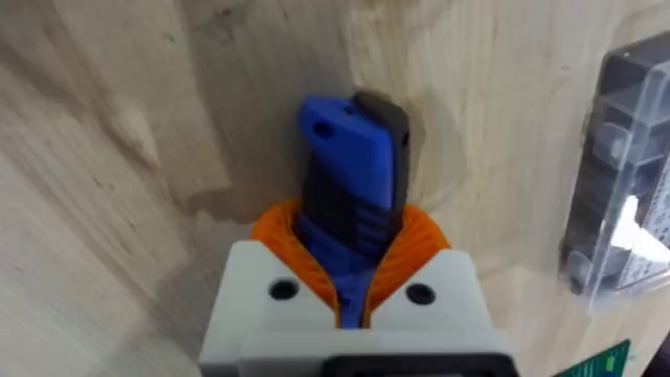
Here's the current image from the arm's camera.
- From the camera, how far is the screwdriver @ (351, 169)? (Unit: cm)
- Roughly 14.7 centimetres
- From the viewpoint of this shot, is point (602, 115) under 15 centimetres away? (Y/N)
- N
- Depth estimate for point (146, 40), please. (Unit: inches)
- Roughly 5.0 inches
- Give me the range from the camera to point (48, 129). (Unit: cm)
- Roughly 13.4 centimetres
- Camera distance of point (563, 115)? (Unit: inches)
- Roughly 8.1 inches
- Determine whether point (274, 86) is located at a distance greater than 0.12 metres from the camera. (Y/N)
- Y
